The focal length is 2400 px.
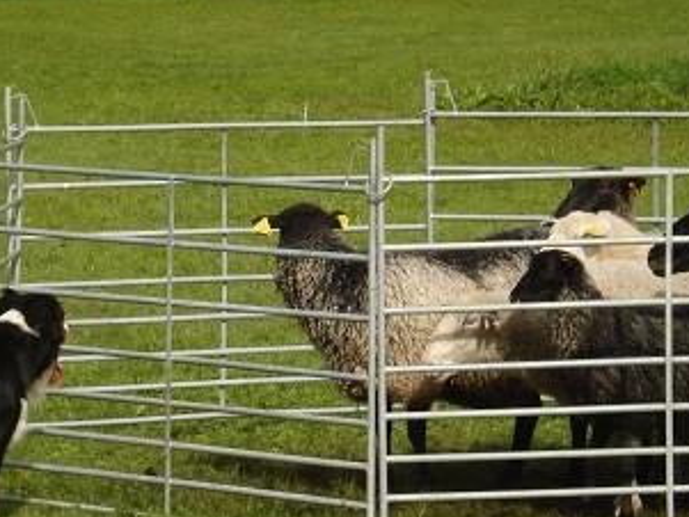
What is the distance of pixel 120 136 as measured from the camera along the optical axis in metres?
23.2

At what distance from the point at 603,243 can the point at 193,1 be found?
2397 centimetres

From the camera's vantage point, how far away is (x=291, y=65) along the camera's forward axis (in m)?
27.6

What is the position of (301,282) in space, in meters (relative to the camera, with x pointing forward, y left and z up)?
(11.44, 0.21, -0.11)

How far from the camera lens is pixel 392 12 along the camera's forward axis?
32.2 metres

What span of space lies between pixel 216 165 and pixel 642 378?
11.6 metres

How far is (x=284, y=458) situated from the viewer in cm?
984

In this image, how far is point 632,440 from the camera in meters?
10.6

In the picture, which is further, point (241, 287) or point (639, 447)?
point (241, 287)

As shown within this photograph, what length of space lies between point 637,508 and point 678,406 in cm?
86

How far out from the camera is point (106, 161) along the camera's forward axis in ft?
72.4

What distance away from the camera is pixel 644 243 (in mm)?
10045

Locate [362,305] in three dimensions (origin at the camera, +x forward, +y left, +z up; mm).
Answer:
(11144, -85, -218)

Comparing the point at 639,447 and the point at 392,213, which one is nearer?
the point at 639,447

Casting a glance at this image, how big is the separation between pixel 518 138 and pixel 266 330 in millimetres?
8432

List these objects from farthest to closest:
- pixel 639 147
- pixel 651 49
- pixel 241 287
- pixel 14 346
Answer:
pixel 651 49, pixel 639 147, pixel 241 287, pixel 14 346

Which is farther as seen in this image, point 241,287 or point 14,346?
point 241,287

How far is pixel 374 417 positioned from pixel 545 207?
30.9 feet

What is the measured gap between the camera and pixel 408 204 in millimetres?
19347

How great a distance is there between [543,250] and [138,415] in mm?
3326

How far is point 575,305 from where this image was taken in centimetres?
972

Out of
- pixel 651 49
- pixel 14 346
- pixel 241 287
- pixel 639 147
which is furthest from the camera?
pixel 651 49

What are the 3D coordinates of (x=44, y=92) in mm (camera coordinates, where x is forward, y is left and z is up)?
(25327, 3165, 1752)
